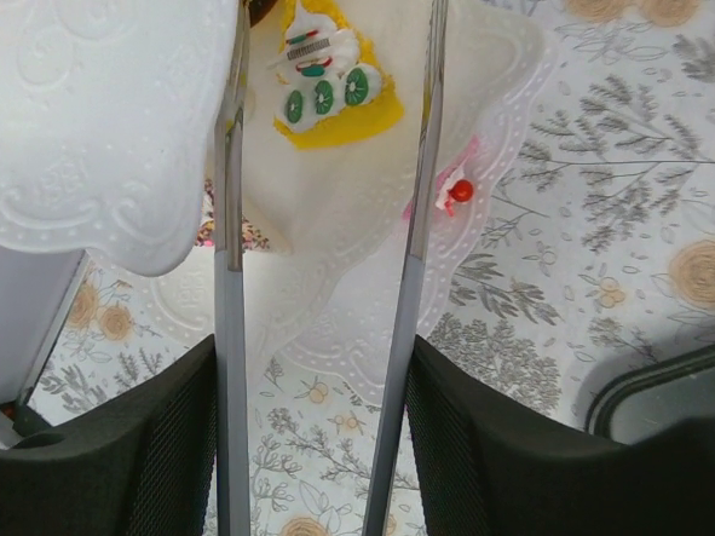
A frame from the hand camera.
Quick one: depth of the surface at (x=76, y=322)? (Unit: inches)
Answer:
16.2in
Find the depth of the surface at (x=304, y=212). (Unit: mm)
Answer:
220mm
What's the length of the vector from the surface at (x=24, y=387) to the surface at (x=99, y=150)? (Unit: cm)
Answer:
46.4cm
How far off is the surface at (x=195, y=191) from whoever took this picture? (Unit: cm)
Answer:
9.5cm
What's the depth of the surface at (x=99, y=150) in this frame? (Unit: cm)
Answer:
10.7cm
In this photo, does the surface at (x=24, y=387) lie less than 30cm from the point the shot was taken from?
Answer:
No
